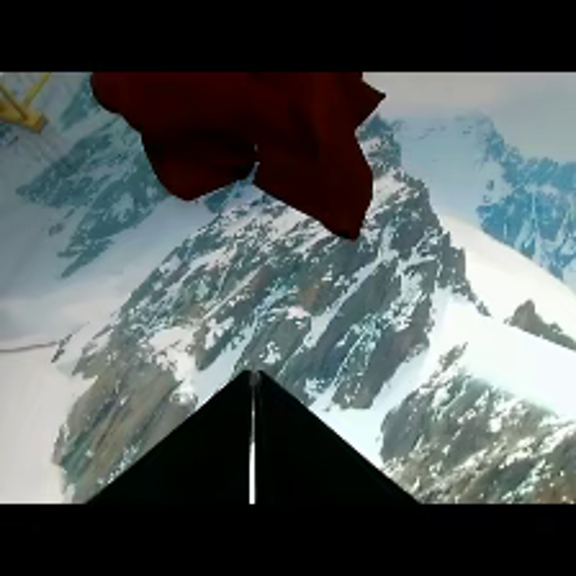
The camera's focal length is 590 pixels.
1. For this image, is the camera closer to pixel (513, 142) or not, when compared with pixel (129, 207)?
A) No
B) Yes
B)
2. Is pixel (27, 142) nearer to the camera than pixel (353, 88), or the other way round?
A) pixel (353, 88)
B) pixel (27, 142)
A)
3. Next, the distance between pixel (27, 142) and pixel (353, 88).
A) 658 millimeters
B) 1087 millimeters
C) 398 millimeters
C)
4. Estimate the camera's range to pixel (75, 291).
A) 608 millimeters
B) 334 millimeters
A)
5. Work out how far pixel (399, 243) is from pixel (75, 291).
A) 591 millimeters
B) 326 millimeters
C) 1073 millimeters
B)
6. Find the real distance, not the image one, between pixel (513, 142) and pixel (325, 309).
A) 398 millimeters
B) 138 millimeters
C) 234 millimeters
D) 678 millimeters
C)
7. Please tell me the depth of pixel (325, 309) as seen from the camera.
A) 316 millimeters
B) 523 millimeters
B)
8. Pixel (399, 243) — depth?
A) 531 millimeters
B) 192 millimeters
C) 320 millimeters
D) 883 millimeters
A)
